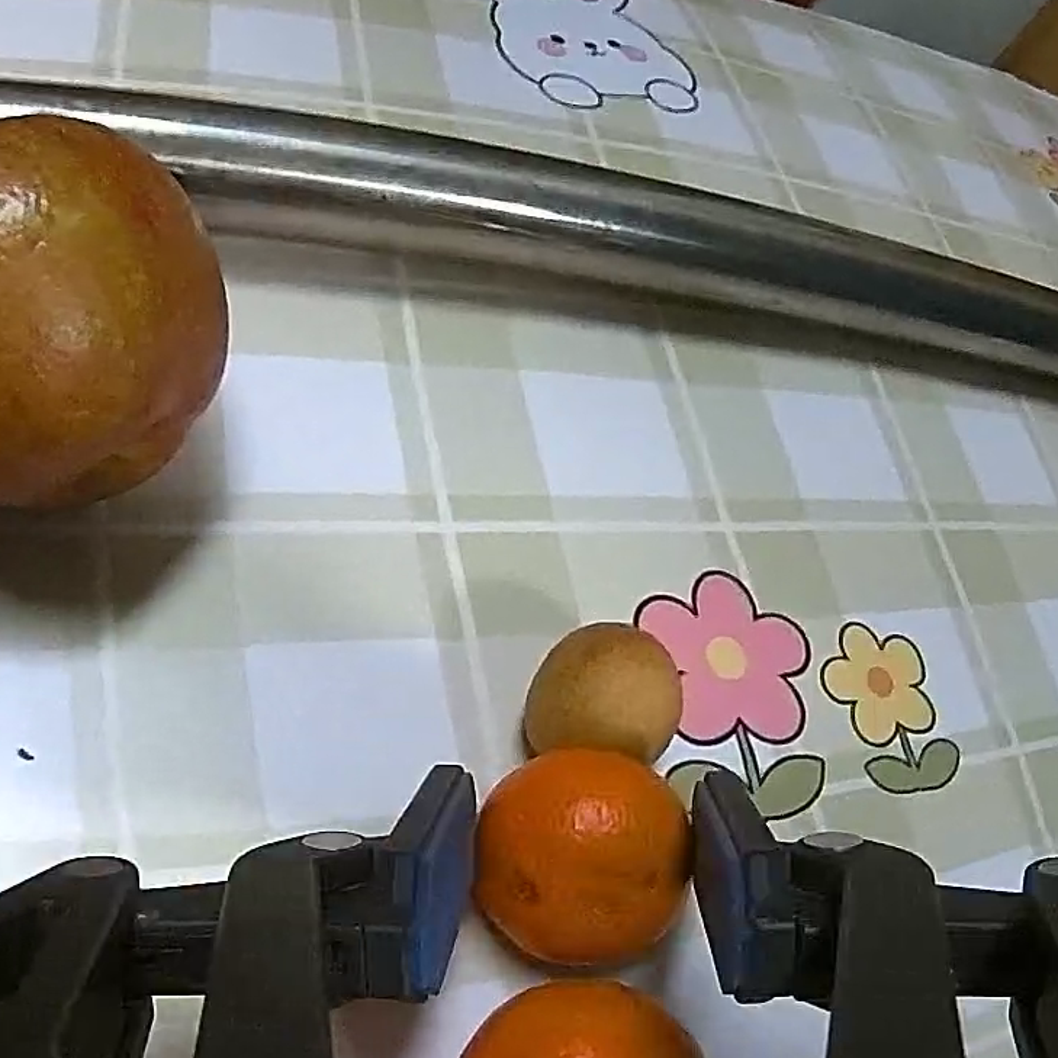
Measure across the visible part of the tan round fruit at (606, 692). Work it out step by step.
Real size ≈ 2.6 cm
Edges: (529, 687), (683, 697)
Apparent size = √((683 - 529)² + (697 - 687)²) = 154 px
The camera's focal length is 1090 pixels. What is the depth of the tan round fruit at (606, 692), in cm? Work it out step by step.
Distance from the camera = focal length · real size / apparent size = 1090 · 2.6 / 154 = 18.4 cm
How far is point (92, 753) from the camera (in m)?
0.16
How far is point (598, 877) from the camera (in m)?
0.15
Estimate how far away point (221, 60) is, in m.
0.25
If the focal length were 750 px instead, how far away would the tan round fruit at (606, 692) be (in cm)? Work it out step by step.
Distance from the camera = focal length · real size / apparent size = 750 · 2.6 / 154 = 12.7 cm
